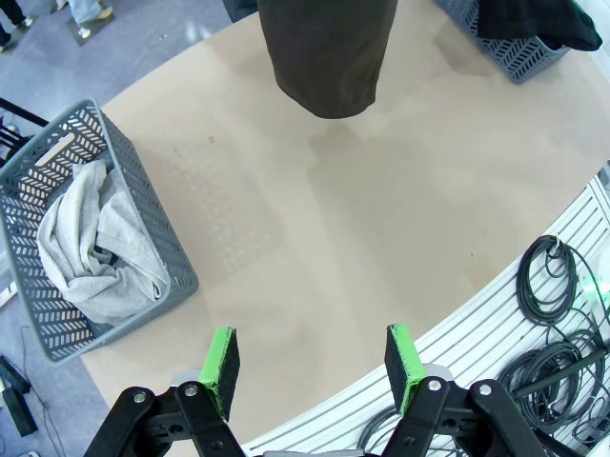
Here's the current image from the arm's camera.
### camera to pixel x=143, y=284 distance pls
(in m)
0.418

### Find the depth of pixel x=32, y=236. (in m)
0.418

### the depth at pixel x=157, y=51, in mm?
1519

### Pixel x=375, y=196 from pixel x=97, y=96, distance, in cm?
170.2

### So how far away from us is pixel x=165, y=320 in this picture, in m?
0.460

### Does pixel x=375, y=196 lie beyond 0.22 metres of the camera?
Yes.

